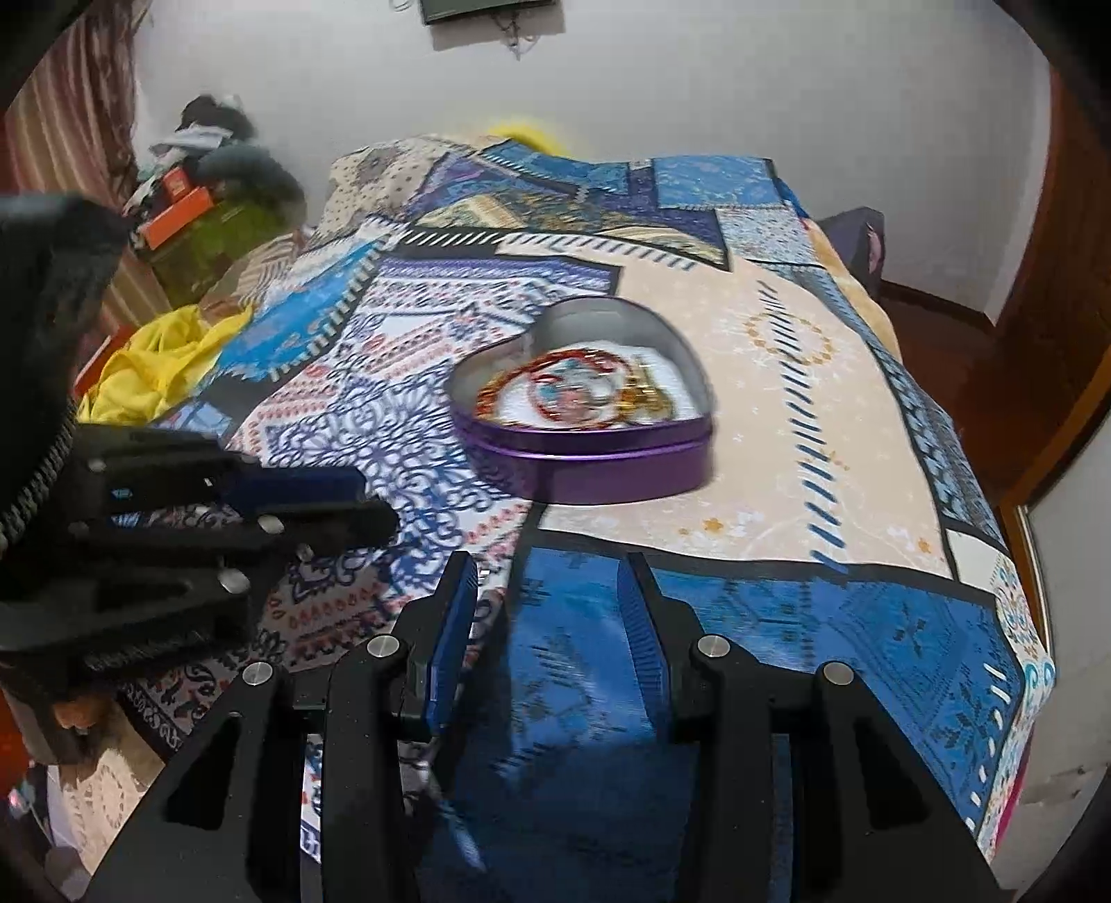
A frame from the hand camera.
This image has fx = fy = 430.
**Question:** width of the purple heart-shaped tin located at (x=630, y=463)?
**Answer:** 9.2 centimeters

